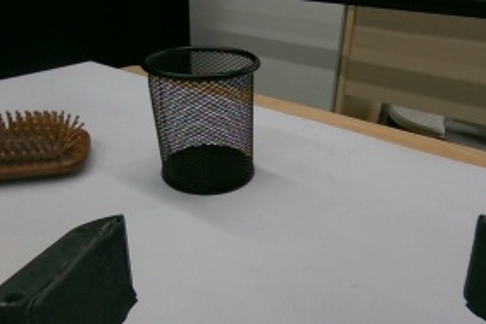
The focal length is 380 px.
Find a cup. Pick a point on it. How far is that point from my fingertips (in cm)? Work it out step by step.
Where the fingertips would meet: pixel (293, 235), depth ~ 11.2 cm
Cup: pixel (202, 121), depth ~ 27.6 cm
Forward = object depth - fingertip depth = 27.6 - 11.2 = 16.4 cm
Right of the fingertips ~ -5.4 cm
Down from the fingertips ~ -7.2 cm
Total distance = sqrt(forward**2 + right**2 + down**2) = sqrt(16.4**2 + (-5.4)**2 + (-7.2)**2) = 18.7 cm
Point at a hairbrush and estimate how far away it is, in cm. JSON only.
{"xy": [4, 147], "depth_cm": 32.1}
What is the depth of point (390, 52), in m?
1.321
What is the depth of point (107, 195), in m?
0.305
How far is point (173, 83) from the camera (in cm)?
26.3
